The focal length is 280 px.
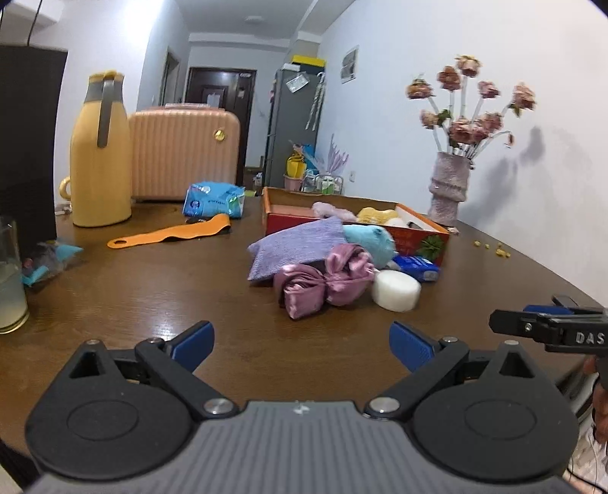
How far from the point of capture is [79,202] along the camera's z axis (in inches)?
16.61

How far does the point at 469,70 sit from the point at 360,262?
70.7 cm

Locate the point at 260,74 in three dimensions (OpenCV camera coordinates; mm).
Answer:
(-723, -3065, 4122)

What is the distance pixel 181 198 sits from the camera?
0.660m

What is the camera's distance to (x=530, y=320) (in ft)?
0.484

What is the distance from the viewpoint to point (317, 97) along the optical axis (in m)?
2.926

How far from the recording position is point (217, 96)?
13.536 ft

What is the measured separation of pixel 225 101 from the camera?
4.194 m

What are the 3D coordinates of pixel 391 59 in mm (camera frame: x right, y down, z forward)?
(589, -1282, 1491)

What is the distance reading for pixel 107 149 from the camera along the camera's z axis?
410 mm

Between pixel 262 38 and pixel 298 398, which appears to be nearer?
pixel 298 398

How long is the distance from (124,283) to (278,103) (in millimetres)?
3115

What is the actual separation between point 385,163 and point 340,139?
882 millimetres

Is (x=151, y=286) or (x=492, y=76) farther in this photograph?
(x=492, y=76)

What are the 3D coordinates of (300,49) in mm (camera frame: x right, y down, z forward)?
(-34, -2812, 3172)

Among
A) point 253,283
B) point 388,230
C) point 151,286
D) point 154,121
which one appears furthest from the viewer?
point 154,121

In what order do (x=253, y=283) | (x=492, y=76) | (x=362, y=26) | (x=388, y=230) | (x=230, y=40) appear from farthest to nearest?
(x=230, y=40), (x=362, y=26), (x=492, y=76), (x=388, y=230), (x=253, y=283)

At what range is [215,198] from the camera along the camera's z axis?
579 millimetres

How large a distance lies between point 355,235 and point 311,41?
394.9 cm

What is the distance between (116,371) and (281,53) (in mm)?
5274

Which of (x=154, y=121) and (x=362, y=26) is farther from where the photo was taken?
(x=362, y=26)

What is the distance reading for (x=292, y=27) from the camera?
124.82 inches

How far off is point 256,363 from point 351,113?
2.378m
